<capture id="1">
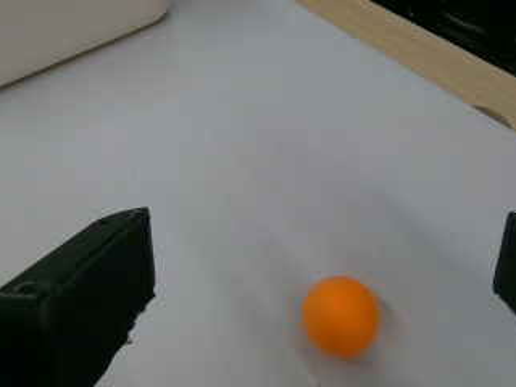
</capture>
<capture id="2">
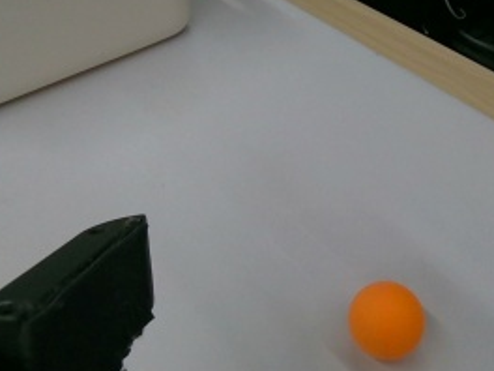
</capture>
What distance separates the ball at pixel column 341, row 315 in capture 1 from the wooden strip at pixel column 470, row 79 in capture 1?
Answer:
The distance of the ball at pixel column 341, row 315 in capture 1 from the wooden strip at pixel column 470, row 79 in capture 1 is about 296 mm.
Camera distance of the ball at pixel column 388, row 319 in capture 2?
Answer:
The camera is separated from the ball at pixel column 388, row 319 in capture 2 by 194 mm.
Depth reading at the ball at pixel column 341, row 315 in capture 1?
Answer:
In camera coordinates, the ball at pixel column 341, row 315 in capture 1 has a depth of 162 mm.
